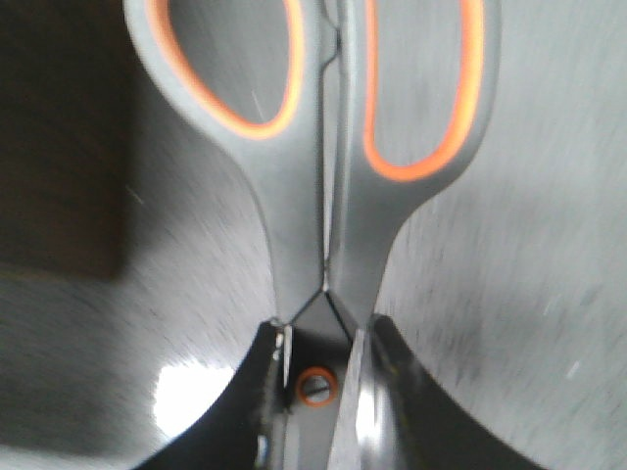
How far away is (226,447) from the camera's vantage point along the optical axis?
66 millimetres

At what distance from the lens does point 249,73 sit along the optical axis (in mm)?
326

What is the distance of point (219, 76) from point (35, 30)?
14.5 centimetres

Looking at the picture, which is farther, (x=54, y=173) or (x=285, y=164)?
(x=54, y=173)

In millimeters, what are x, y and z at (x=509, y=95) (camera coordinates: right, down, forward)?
(131, -88, 328)

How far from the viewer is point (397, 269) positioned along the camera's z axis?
302 mm

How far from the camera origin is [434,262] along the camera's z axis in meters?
0.303

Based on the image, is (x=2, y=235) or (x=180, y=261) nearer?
(x=2, y=235)

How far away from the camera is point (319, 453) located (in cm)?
12.8

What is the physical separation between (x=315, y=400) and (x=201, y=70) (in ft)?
0.875

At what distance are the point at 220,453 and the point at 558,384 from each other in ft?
0.926

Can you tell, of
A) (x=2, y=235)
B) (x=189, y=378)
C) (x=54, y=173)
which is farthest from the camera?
(x=189, y=378)

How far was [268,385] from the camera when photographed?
84 mm

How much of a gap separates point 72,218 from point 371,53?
183 mm

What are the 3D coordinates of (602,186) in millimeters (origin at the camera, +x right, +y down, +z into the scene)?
(187, -25, 316)

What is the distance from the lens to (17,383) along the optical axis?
0.283m

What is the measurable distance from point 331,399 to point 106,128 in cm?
20.7

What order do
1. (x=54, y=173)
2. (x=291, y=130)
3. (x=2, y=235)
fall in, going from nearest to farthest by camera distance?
(x=291, y=130) → (x=2, y=235) → (x=54, y=173)

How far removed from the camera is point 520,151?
1.051 ft

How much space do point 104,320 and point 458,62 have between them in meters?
0.285

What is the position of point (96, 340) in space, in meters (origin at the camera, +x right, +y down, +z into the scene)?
(-0.132, 0.069, 0.288)

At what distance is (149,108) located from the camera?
0.315 metres

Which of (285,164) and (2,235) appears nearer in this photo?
(285,164)
